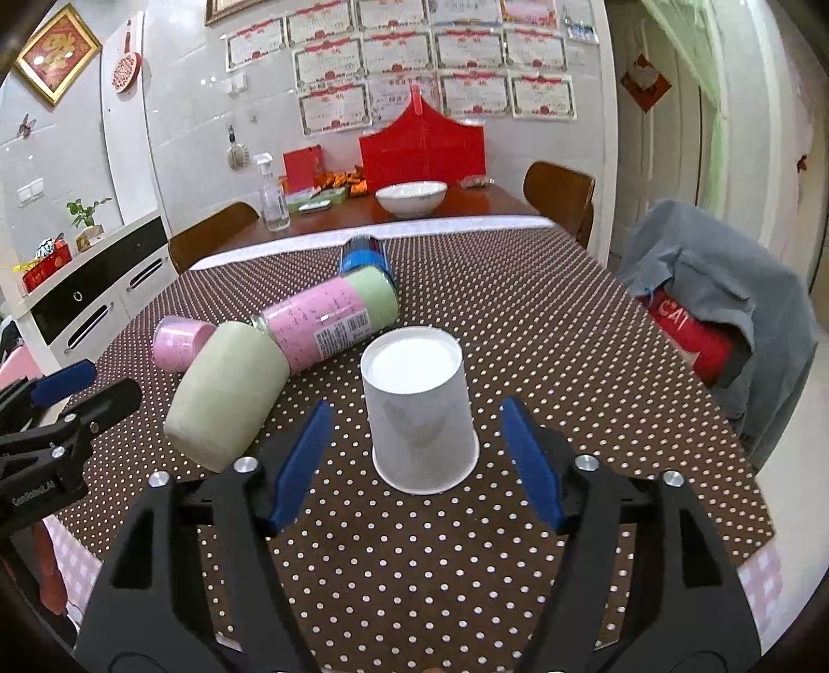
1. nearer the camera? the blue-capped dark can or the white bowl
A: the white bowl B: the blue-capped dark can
B
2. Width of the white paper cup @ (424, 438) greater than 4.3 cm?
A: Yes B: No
A
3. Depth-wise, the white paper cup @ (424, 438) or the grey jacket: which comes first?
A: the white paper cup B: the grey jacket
A
